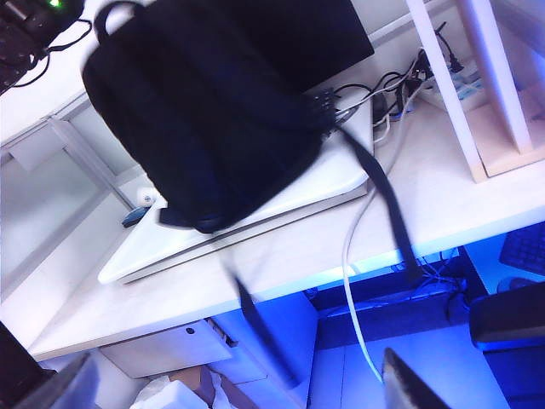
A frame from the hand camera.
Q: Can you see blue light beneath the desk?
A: Yes, the area beneath the desk is lit blue.
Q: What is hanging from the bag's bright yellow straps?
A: The bag's straps are dark, not bright yellow, and nothing is seen hanging from them.
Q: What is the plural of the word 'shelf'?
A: Shelves
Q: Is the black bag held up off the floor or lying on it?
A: Held up off the floor
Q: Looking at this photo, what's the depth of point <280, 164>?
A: 0.776 m
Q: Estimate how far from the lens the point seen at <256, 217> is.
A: 0.763 m
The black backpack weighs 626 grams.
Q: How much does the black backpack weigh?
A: 626 grams
